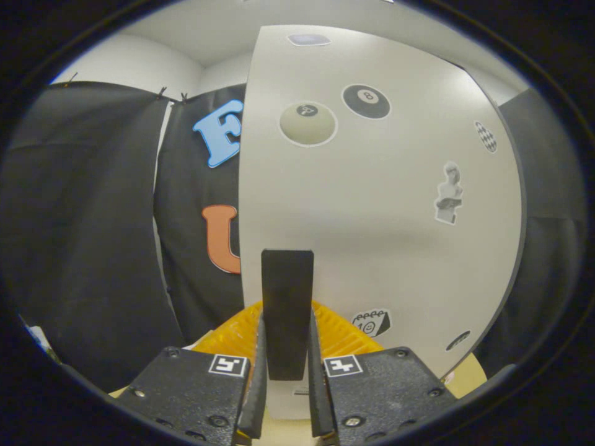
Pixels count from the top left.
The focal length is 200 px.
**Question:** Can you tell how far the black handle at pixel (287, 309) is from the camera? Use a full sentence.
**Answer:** The depth of the black handle at pixel (287, 309) is 4.8 inches.

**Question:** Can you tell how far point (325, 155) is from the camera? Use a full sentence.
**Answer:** The depth of point (325, 155) is 6.3 inches.

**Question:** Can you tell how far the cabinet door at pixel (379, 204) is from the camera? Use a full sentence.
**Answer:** The depth of the cabinet door at pixel (379, 204) is 6.3 inches.

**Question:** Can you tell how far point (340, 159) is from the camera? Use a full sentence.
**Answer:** The depth of point (340, 159) is 6.3 inches.

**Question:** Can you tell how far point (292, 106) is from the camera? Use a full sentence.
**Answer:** The depth of point (292, 106) is 6.3 inches.

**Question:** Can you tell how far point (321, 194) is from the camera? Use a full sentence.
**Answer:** The depth of point (321, 194) is 6.3 inches.

